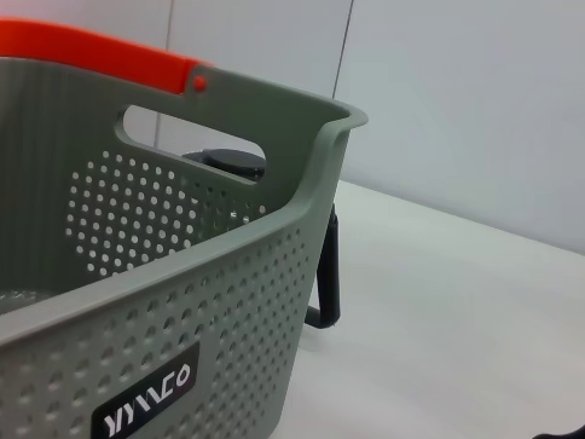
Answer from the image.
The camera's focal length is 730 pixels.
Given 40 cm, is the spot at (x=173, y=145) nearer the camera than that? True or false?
false
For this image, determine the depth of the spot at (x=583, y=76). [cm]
84.3 cm
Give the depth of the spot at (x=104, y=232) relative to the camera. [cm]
50.4 cm
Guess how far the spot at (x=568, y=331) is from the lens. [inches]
25.4 in
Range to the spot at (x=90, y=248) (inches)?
20.1 in
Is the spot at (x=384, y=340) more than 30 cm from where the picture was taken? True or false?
true
